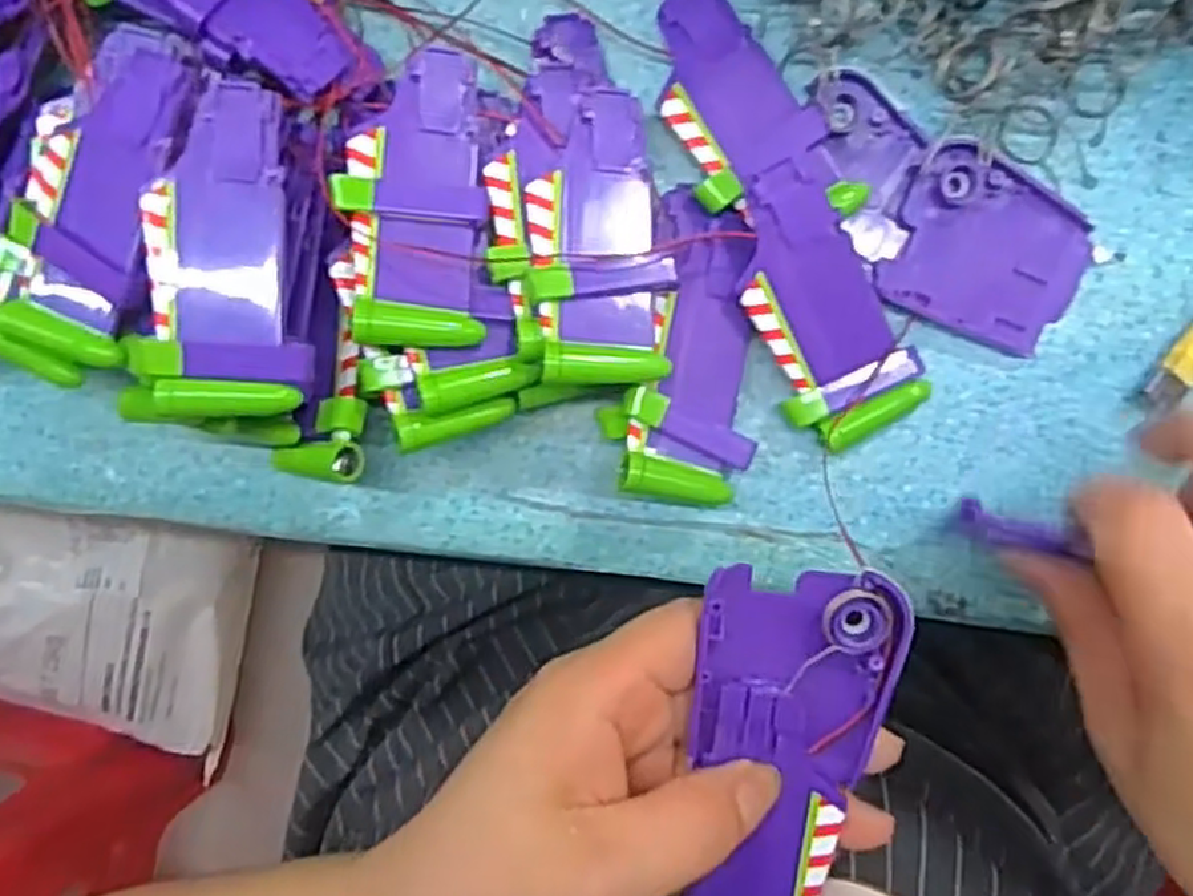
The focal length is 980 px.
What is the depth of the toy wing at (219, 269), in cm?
27.0
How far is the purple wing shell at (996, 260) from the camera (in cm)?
30.5
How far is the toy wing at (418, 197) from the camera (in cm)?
28.9
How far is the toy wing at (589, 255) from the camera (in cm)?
29.4
